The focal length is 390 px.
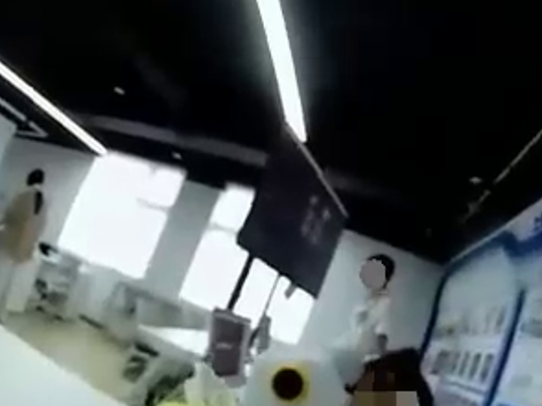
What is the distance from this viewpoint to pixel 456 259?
4258 millimetres

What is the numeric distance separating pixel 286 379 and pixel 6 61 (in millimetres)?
4641

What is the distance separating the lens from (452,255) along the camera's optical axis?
4.388 metres

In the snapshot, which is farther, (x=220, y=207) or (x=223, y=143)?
(x=220, y=207)

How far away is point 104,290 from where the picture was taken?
465.2 centimetres

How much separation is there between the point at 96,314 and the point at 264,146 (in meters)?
2.982

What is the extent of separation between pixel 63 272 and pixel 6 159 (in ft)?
9.916

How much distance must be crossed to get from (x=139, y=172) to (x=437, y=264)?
435.1 centimetres

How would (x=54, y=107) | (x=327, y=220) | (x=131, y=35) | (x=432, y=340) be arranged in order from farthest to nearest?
(x=54, y=107)
(x=432, y=340)
(x=131, y=35)
(x=327, y=220)

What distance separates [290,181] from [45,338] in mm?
3436

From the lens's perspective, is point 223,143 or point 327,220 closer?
point 327,220

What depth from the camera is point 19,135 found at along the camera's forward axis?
19.344 feet

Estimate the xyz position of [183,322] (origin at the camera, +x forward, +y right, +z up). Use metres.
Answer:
(4.466, -1.034, -1.430)

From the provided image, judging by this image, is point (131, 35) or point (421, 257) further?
point (421, 257)

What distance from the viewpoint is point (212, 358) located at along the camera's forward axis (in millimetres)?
1033

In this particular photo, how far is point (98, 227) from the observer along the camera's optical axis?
522.9 cm

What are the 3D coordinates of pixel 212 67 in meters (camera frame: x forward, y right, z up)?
(3.346, -0.482, 1.223)

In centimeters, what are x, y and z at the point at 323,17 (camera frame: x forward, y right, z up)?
(237.0, 38.6, 121.9)

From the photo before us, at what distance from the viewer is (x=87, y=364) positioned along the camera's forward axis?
3.131m

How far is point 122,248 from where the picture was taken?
5.091m

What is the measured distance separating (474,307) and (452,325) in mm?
433

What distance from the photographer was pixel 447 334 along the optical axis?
3425 mm

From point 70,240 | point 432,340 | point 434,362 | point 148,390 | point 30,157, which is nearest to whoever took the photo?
point 148,390
